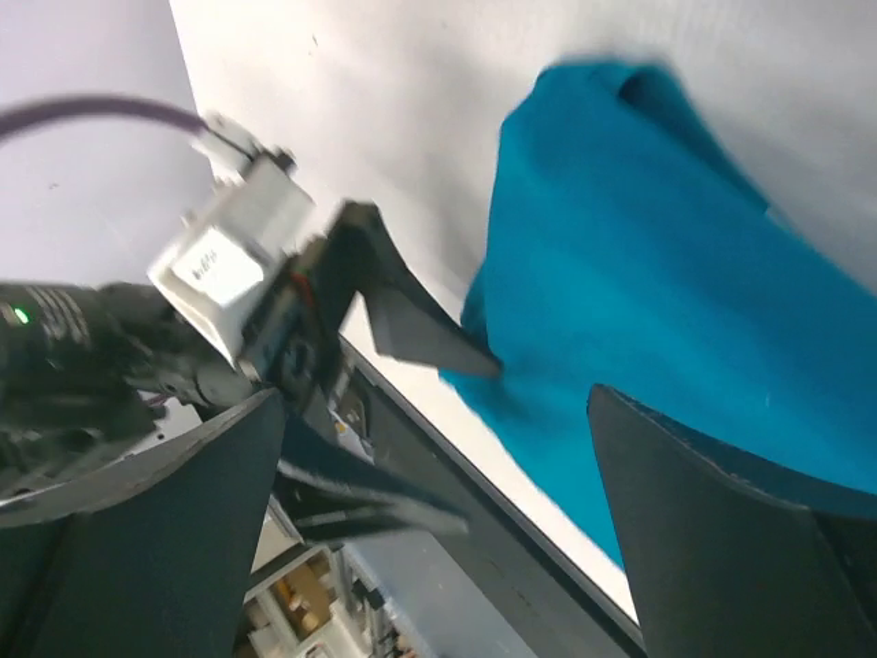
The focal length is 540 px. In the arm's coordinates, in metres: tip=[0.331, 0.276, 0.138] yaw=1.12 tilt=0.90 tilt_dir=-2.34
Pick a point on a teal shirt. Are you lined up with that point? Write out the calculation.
Teal shirt: pixel (658, 302)
Where the gripper would land if it went straight down: (640, 275)
Offset right in the picture ≈ 0.009 m
Offset up in the picture ≈ -0.008 m
Picture right, in the arm's axes = (cos(yaw), sin(yaw)) = (cos(1.12), sin(1.12)) = (0.436, 0.900)
Picture up, in the arm's axes = (-sin(yaw), cos(yaw)) = (-0.900, 0.436)
Move = offset right * picture right + offset up * picture up = 0.009 * (0.436, 0.900) + (-0.008) * (-0.900, 0.436) = (0.011, 0.005) m
New position = tip + move = (0.331, 0.276) + (0.011, 0.005) = (0.342, 0.281) m
Length of the move = sqrt(0.011^2 + 0.005^2) = 0.012 m
Lined up (within 0.02 m)? 0.012 < 0.02, so yes
